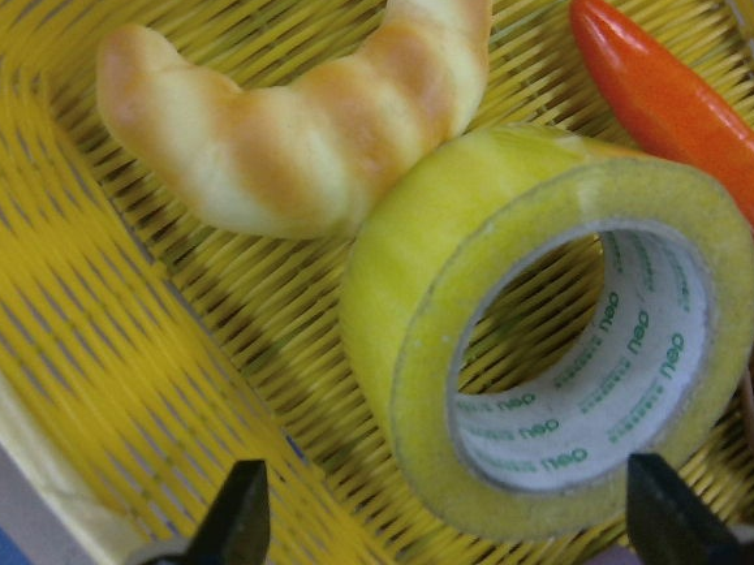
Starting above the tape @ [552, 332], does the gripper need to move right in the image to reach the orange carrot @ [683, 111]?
yes
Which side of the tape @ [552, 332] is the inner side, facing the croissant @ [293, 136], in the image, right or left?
left
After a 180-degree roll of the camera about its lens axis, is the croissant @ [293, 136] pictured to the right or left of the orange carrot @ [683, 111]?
right
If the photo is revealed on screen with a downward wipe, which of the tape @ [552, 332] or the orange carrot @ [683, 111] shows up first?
the orange carrot
